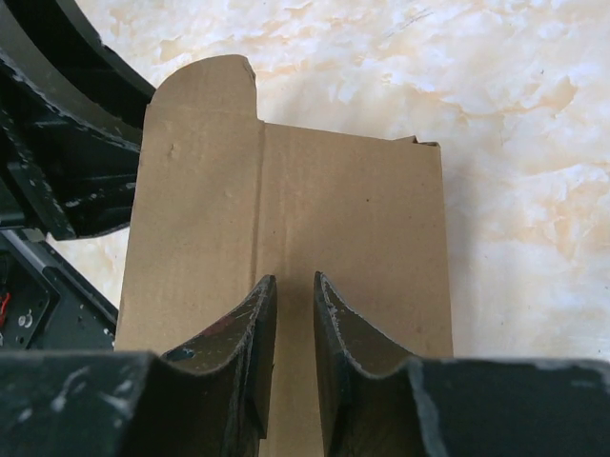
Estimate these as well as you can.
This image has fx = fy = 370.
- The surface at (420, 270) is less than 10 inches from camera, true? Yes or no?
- Yes
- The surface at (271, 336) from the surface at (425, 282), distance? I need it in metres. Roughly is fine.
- 0.08 metres
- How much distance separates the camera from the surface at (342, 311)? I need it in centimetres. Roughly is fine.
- 10 centimetres
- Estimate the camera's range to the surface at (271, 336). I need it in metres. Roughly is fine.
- 0.12 metres
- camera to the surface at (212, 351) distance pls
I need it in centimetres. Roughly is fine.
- 8 centimetres
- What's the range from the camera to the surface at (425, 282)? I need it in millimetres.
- 169 millimetres
